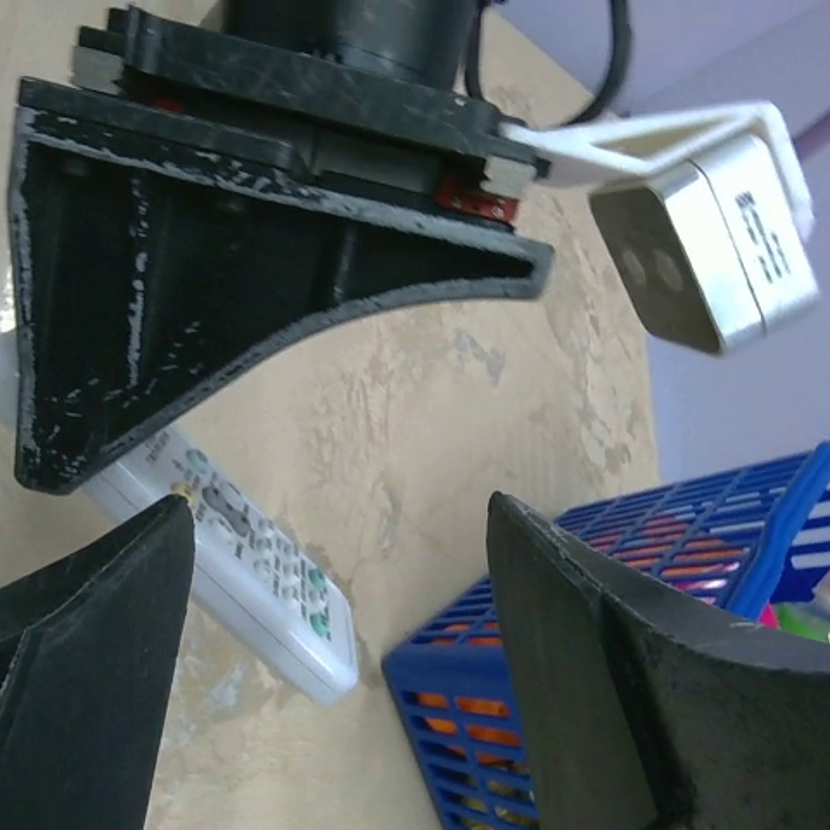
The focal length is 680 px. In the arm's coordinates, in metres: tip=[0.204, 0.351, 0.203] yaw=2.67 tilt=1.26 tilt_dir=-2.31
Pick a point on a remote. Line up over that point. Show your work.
Remote: pixel (256, 583)
Spot straight below the gripper: (235, 528)
Gap right in the picture ≈ 0.004 m
Gap up in the picture ≈ -0.015 m
Picture right, in the arm's axes = (cos(yaw), sin(yaw)) = (cos(2.67), sin(2.67)) = (-0.891, 0.454)
Picture up, in the arm's axes = (-sin(yaw), cos(yaw)) = (-0.454, -0.891)
Move = gap right * picture right + gap up * picture up = 0.004 * (-0.891, 0.454) + (-0.015) * (-0.454, -0.891) = (0.003, 0.015) m
Target = tip + move = (0.204, 0.351) + (0.003, 0.015) = (0.207, 0.366) m
Distance to move = sqrt(0.003^2 + 0.015^2) = 0.015 m
Lined up before the move (within 0.02 m)? 0.015 < 0.02, so yes
